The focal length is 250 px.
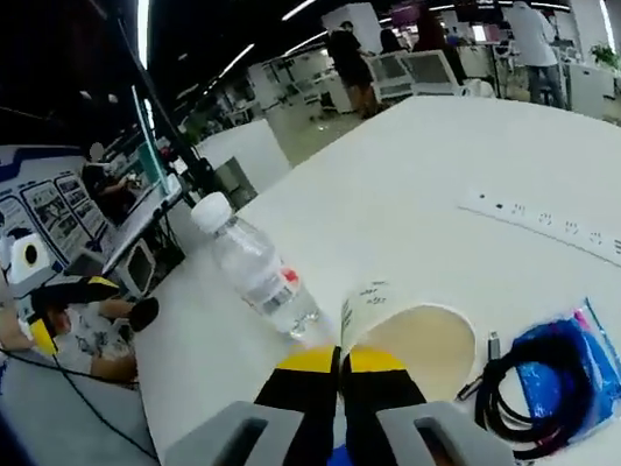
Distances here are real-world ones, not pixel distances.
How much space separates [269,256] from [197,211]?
7.1 cm

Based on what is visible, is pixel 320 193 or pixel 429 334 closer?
pixel 429 334

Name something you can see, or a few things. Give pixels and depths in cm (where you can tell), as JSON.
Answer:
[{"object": "black cable coil", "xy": [527, 390]}, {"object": "paper cup", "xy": [410, 347], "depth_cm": 8.9}, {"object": "blue packet", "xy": [605, 379]}, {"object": "water bottle", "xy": [254, 270]}, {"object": "white power strip", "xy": [548, 230], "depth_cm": 20.1}]

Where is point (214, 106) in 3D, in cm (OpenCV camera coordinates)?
(-211.7, -269.8, 453.5)

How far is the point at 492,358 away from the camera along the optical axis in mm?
140

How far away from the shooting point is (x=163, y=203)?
43.6 centimetres

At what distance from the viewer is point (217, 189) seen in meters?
0.64

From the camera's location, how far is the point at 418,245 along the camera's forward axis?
289mm

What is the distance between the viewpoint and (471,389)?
0.14 meters

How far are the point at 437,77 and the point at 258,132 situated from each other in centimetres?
148.1

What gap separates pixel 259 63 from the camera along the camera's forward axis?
429.6cm

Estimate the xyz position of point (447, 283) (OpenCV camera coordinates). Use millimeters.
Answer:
(146, 55, 231)

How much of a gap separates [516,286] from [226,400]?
350 millimetres

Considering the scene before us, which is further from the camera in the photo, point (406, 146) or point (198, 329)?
point (406, 146)

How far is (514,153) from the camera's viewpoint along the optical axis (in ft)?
1.08

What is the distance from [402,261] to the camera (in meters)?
0.28

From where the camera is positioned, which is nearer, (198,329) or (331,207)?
(198,329)

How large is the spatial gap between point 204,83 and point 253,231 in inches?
219.27
